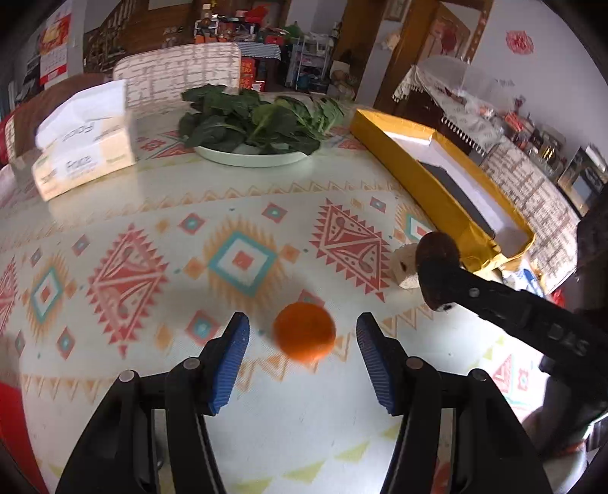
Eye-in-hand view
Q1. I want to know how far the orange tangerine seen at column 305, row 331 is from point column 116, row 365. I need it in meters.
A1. approx. 0.121 meters

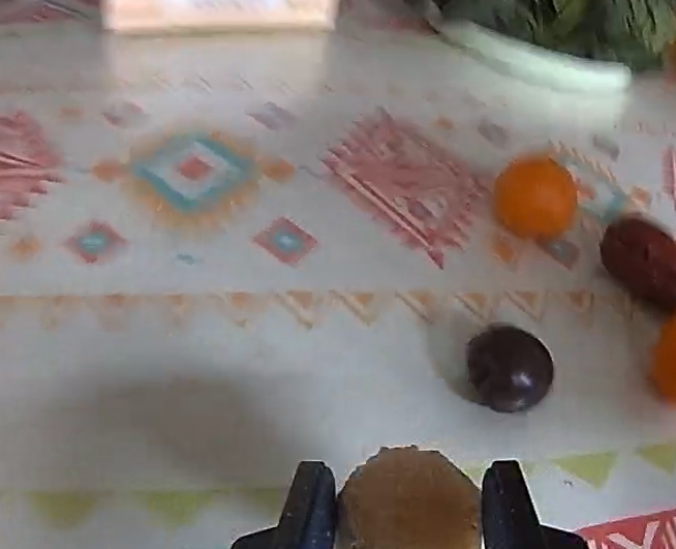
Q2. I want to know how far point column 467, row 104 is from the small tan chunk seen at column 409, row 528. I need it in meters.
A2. approx. 0.272 meters

